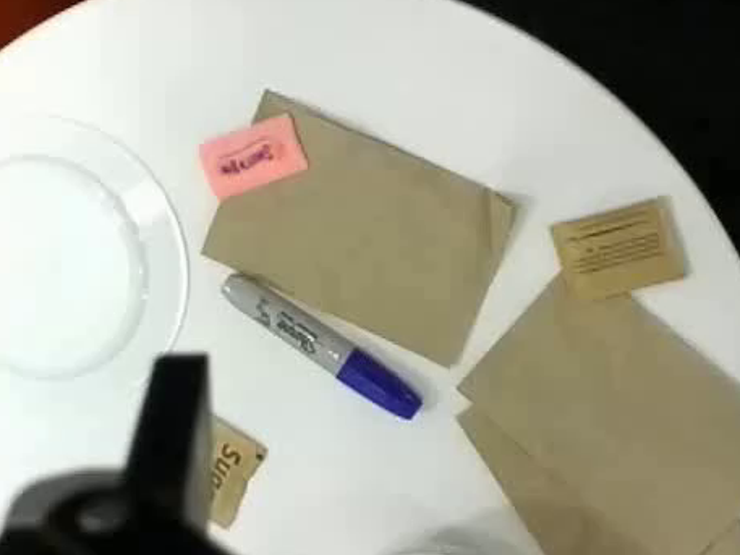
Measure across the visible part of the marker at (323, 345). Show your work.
Actual size ≈ 13.5 cm
Opposite edges: (227, 280), (417, 410)
Size in pixels = sqrt((417 - 227)^2 + (410 - 280)^2) = 230 px
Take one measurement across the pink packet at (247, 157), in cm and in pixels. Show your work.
Actual size ≈ 5.8 cm
Opposite edges: (206, 173), (297, 140)
Size in pixels = sqrt((297 - 206)^2 + (173 - 140)^2) = 97 px
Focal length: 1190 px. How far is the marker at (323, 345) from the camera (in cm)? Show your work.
Depth = focal length * actual size / size in pixels = 1190 * 13.5 / 230 = 69.8 cm
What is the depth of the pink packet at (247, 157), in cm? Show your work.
Depth = focal length * actual size / size in pixels = 1190 * 5.8 / 97 = 71.2 cm
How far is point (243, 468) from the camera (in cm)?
73.7
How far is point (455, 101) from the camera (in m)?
0.66
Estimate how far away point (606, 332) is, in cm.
67.8
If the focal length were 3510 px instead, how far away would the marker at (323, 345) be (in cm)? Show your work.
Depth = focal length * actual size / size in pixels = 3510 * 13.5 / 230 = 206.0 cm
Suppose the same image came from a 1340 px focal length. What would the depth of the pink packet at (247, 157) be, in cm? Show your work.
Depth = focal length * actual size / size in pixels = 1340 * 5.8 / 97 = 80.1 cm
